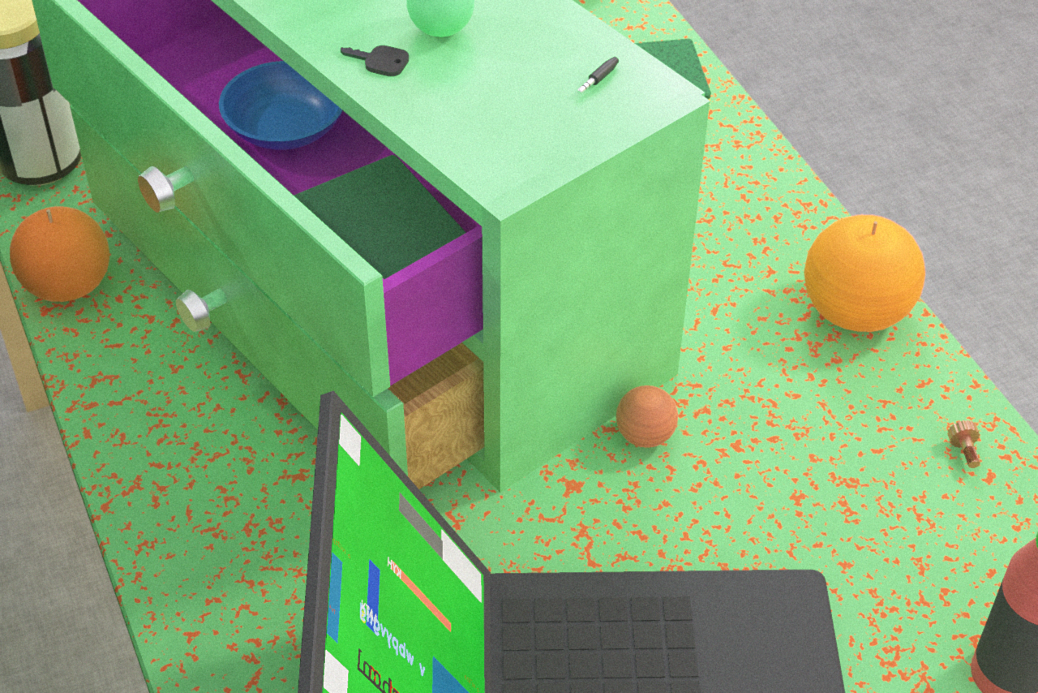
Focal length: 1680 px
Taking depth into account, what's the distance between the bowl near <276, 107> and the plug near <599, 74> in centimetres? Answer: approx. 25.3 centimeters
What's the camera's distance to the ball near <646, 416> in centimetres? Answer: approx. 105.9 centimeters
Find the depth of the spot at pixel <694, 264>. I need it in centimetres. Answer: approx. 120.1 centimeters
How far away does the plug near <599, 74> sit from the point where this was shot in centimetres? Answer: approx. 96.3 centimeters
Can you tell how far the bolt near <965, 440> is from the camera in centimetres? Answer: approx. 107.7 centimeters
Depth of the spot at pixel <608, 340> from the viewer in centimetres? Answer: approx. 104.0 centimeters
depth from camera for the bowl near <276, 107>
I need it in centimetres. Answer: approx. 110.9 centimeters
